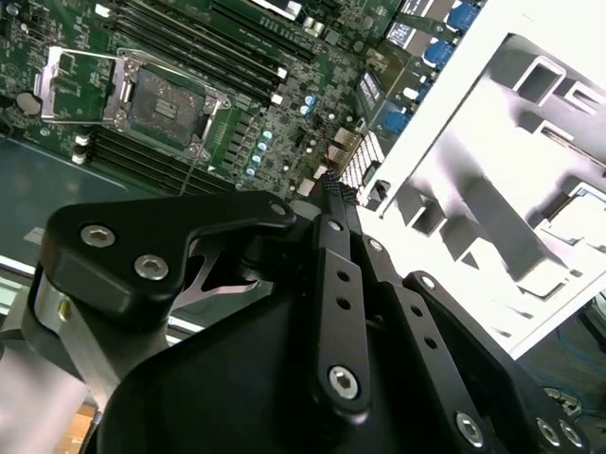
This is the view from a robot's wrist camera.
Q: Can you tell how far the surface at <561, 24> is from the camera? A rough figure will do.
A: 305 mm
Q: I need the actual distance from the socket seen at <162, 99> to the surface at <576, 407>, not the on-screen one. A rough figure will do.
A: 2440 mm
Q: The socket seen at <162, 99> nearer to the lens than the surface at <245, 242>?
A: No
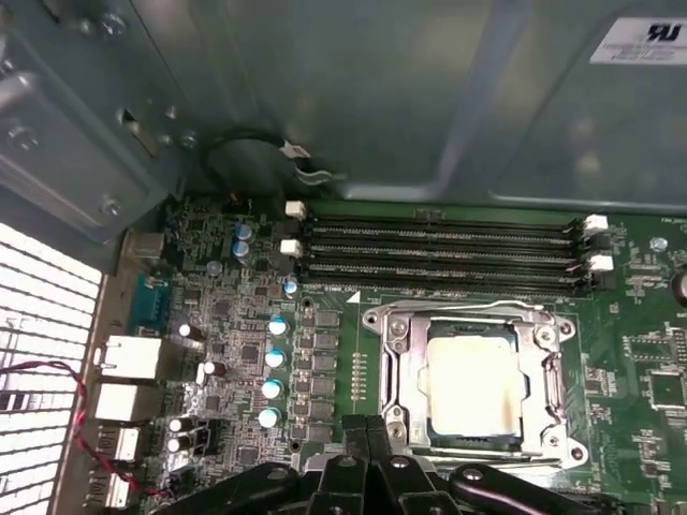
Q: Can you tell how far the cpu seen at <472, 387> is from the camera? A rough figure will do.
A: 190 mm
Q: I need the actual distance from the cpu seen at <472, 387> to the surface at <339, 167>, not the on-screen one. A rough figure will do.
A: 119 mm
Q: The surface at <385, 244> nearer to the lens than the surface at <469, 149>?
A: No
